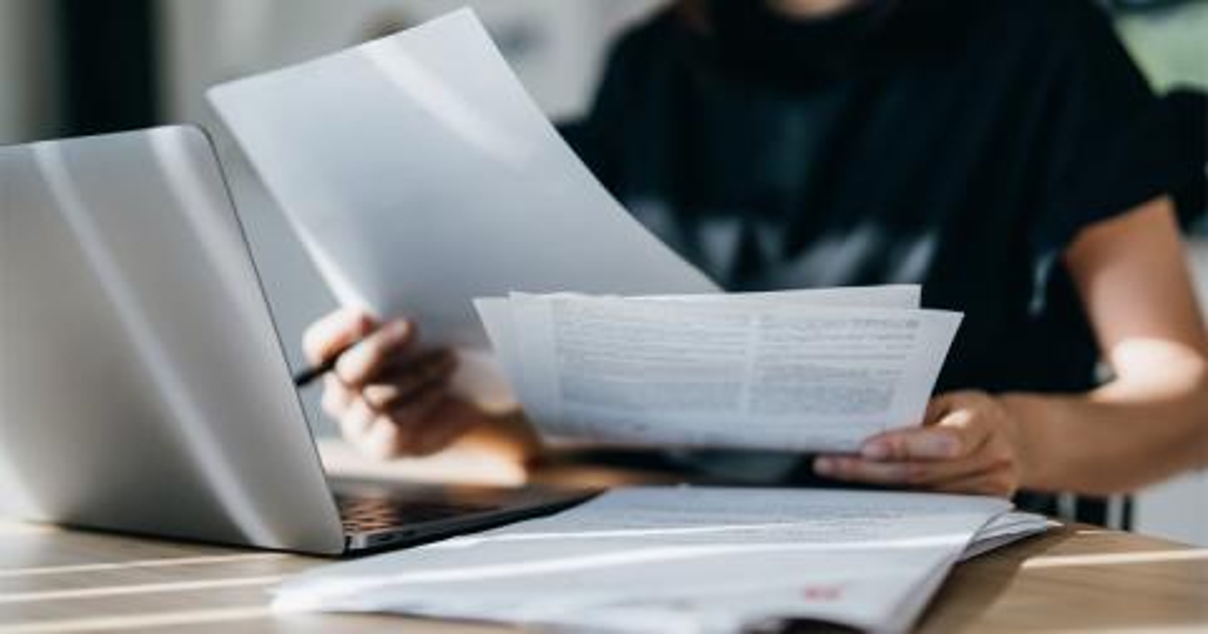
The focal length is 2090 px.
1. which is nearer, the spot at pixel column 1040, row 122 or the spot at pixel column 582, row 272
The spot at pixel column 582, row 272.
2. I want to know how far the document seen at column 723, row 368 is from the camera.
38.4 inches.
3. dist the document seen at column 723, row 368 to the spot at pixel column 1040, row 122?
18.0 inches.
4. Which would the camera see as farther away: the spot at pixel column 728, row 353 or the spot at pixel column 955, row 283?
The spot at pixel column 955, row 283.
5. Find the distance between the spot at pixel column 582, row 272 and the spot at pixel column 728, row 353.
4.3 inches.
